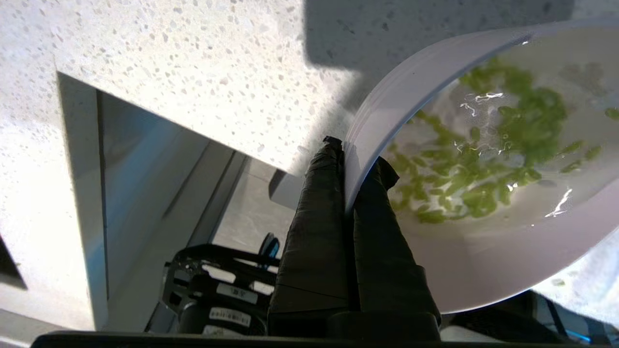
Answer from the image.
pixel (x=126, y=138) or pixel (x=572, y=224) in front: pixel (x=572, y=224)
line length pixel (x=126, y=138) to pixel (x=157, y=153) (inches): 7.8
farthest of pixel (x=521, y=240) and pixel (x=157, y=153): pixel (x=157, y=153)
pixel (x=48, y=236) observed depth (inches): 14.5
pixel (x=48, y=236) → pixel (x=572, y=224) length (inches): 19.7
